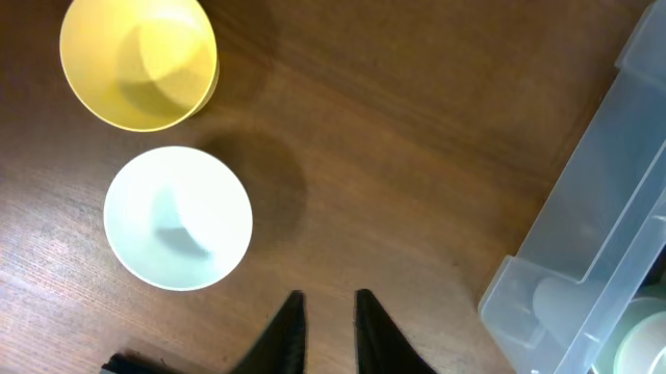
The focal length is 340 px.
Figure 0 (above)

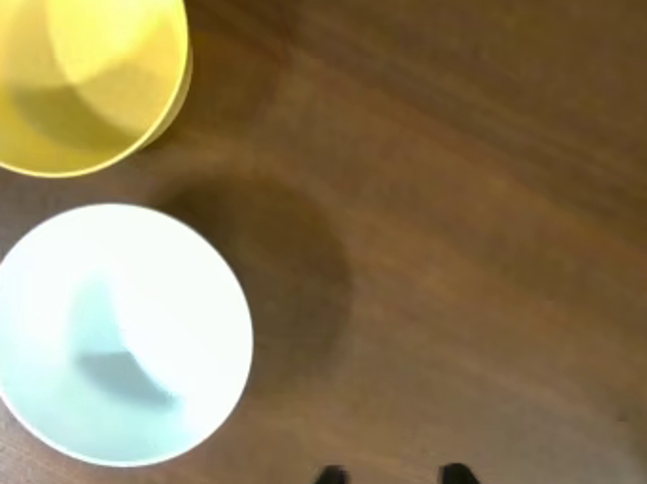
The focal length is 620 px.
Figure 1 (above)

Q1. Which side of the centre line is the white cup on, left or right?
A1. Left.

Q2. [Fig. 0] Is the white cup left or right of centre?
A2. Left.

